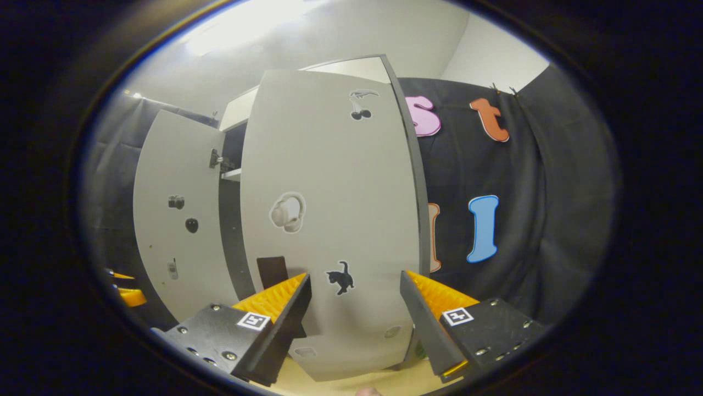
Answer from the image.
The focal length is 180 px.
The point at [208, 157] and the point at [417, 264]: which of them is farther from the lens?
the point at [208, 157]
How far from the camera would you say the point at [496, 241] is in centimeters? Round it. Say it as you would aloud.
fifty-seven centimetres
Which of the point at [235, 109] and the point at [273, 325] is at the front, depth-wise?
the point at [273, 325]
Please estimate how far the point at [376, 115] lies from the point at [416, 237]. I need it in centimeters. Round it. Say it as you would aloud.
twenty-three centimetres
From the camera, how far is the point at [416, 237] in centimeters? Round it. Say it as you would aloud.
twenty-six centimetres
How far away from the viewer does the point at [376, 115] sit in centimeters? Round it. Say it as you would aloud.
twenty-six centimetres
